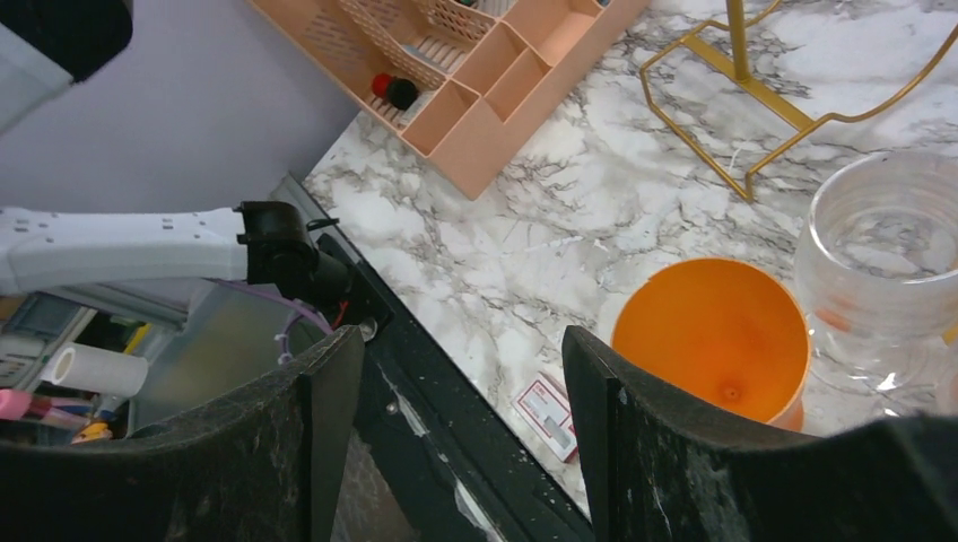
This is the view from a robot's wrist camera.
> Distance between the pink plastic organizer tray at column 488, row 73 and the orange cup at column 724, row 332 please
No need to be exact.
382mm.
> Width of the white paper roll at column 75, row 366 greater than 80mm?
No.
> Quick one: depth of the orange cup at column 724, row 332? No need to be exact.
271mm.
